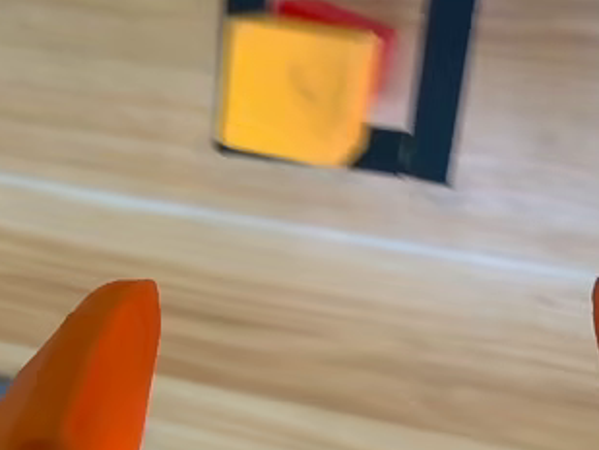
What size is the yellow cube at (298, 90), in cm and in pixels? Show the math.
Actual size ~ 4.6 cm
Opposite edges: (222, 80), (370, 101)
Size in the image = sqrt((370 - 222)**2 + (101 - 80)**2) = 149 px
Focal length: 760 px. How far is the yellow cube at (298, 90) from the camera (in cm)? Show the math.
Distance from the camera = focal length * actual size / size in the image = 760 * 4.6 / 149 = 23.5 cm
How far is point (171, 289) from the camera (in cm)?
36.1
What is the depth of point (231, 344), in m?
0.364
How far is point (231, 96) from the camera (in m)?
0.237
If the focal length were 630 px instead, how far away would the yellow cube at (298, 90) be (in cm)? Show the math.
Distance from the camera = focal length * actual size / size in the image = 630 * 4.6 / 149 = 19.4 cm
